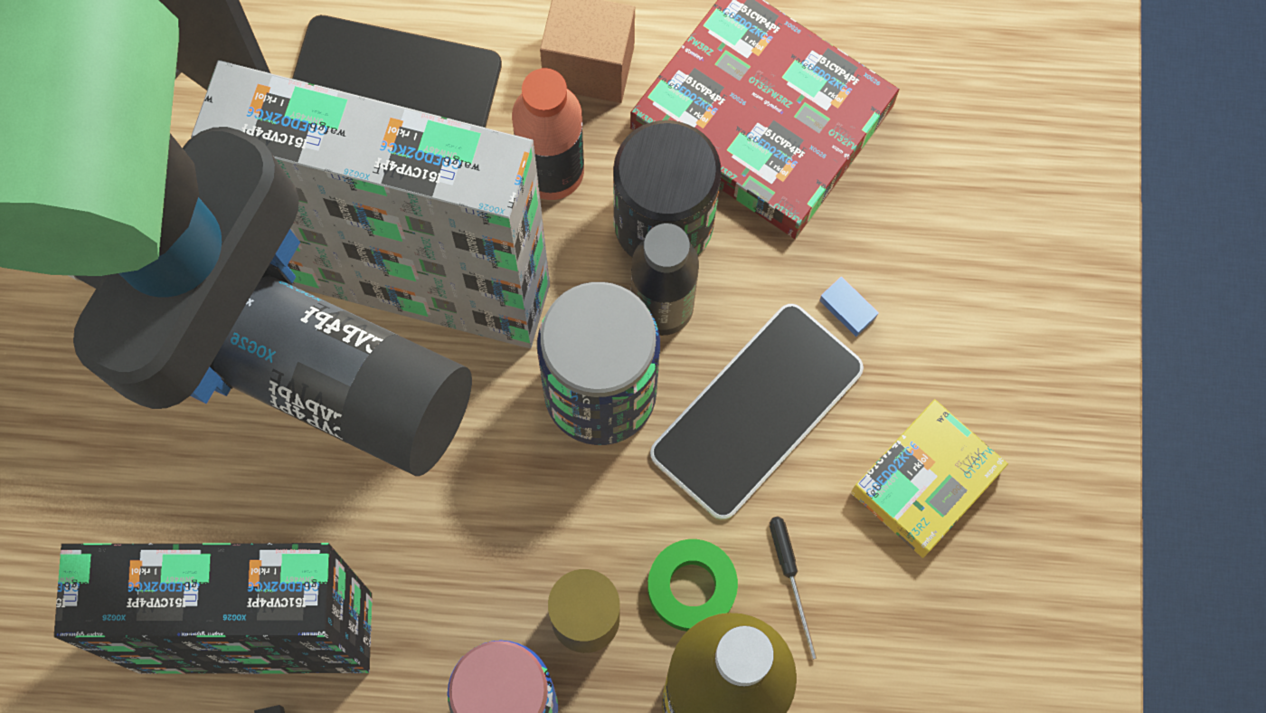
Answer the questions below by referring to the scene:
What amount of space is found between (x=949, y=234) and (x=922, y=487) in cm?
20.0

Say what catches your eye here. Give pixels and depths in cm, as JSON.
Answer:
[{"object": "phone", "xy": [756, 411], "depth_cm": 133.2}]

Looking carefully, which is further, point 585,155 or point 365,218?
point 585,155

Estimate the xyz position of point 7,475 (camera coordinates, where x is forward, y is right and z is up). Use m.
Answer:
(1.324, -0.443, -0.084)

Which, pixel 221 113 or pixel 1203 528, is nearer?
pixel 221 113

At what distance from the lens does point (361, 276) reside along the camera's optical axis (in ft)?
4.22

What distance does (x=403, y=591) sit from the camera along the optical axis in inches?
51.32

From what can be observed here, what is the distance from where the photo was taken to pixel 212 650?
1.16 m

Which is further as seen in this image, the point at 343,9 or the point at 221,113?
the point at 343,9

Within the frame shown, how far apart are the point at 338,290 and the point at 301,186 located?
21.5 centimetres

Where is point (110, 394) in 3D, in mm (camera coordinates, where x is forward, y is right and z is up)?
(1340, -375, -27)

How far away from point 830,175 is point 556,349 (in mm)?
277

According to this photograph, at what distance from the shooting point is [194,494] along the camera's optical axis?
1.32 metres

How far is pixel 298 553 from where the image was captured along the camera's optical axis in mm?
1106

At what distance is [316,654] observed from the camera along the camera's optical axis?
1.18 meters

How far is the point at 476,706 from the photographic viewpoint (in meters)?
1.15

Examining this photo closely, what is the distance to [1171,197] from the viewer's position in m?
2.08

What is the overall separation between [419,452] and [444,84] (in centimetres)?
54.1
